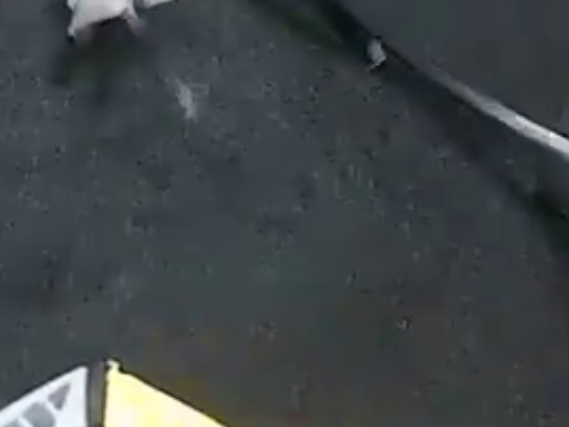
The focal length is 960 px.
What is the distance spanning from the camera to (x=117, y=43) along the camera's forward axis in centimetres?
19.9

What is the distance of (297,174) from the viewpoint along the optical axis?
209 mm

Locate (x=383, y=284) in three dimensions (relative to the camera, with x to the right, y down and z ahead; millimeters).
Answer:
(21, 15, 209)

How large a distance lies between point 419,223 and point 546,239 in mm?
35

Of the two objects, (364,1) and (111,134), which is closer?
(111,134)

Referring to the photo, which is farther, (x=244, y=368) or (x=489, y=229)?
(x=489, y=229)

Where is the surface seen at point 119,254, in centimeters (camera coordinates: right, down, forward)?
(-3.1, 0.8, 18.2)

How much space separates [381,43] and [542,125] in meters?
0.049

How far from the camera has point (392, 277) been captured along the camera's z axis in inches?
8.31

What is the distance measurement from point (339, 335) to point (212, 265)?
0.100 ft

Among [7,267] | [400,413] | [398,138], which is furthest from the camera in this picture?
[398,138]

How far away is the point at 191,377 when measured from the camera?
180mm

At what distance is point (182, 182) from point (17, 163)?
34 mm

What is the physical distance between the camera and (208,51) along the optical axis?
0.688ft

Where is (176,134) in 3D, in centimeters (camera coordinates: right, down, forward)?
(-2.2, -1.6, 19.8)

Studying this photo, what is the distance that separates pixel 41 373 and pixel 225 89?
2.97 inches

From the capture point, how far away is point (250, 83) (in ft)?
0.696

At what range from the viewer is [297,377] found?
19.1 centimetres

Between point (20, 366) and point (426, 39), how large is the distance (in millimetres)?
132

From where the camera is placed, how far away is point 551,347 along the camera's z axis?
0.225 metres

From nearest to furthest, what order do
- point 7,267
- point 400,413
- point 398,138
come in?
point 7,267
point 400,413
point 398,138

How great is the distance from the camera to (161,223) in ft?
0.620

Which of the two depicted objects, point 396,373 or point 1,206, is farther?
point 396,373
